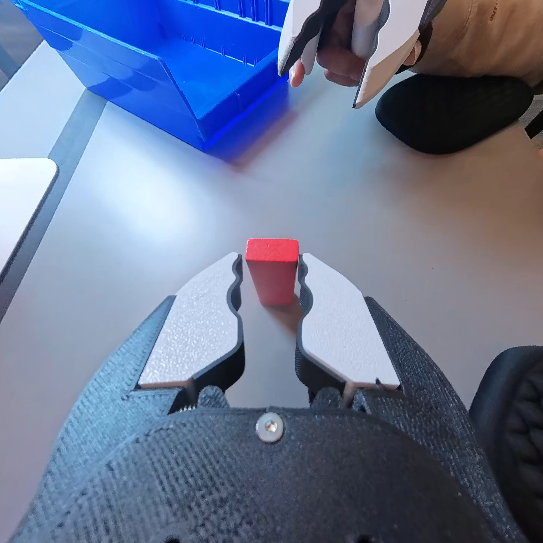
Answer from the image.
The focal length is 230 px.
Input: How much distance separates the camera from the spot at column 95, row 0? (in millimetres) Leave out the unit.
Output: 325
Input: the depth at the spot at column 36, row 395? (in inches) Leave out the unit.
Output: 7.4
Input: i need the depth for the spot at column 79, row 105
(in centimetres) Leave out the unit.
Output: 34.7
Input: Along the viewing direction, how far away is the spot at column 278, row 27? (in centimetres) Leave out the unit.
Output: 30.5
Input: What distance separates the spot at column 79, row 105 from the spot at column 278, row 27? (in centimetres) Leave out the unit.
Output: 31.3
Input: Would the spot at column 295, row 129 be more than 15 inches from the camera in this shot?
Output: no
